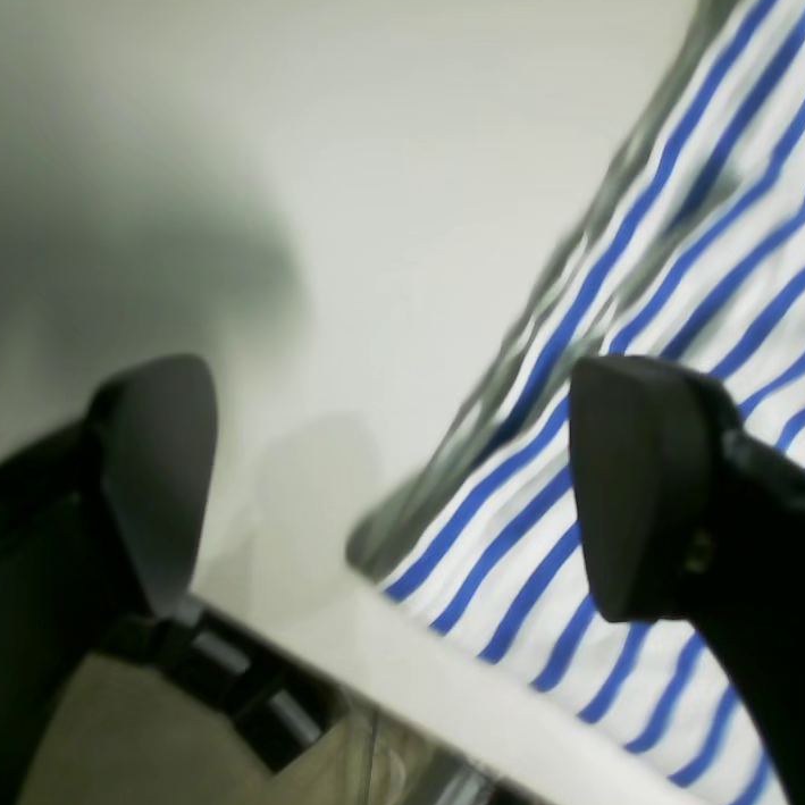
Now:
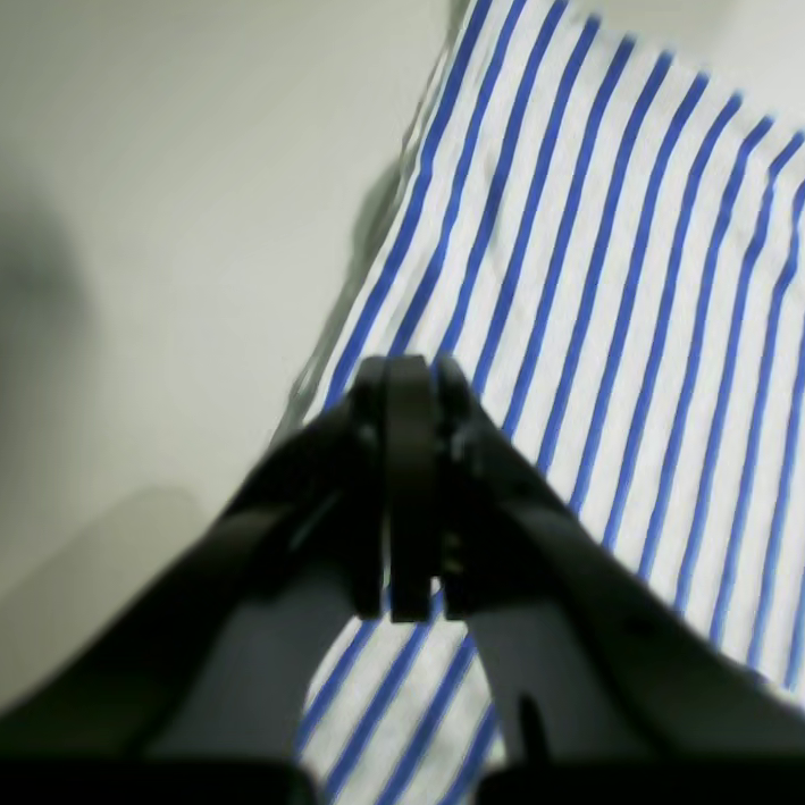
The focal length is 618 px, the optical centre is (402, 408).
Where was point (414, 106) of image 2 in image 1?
out of view
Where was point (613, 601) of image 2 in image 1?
on the gripper
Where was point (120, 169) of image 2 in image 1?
out of view
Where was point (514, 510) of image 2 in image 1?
on the gripper
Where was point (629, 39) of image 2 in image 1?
out of view
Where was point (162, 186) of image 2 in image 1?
out of view
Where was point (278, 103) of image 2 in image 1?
out of view
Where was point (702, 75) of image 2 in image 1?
out of view
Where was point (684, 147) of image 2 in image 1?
out of view
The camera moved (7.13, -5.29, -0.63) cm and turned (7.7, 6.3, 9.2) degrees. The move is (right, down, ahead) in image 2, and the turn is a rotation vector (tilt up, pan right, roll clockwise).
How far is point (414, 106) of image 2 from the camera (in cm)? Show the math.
Match in image 1: out of view, so can't triangulate
Estimated depth ~ 25.7 cm
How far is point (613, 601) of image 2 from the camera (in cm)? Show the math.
Match in image 1: it moves with the camera, so can't triangulate
Estimated depth ~ 6.5 cm
